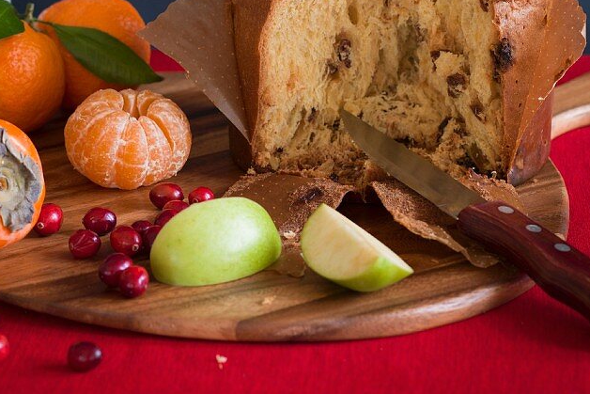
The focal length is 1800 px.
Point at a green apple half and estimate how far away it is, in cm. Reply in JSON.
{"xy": [215, 244], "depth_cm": 82.8}
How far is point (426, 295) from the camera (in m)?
0.817
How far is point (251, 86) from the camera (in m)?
0.940
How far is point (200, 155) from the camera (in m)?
0.971
